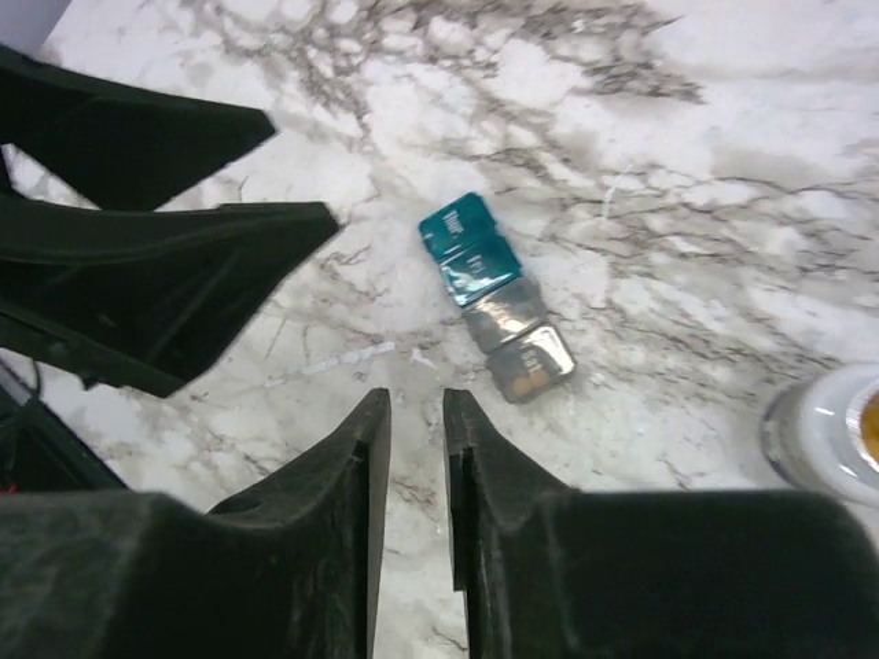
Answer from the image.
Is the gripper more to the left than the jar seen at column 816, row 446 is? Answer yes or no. yes
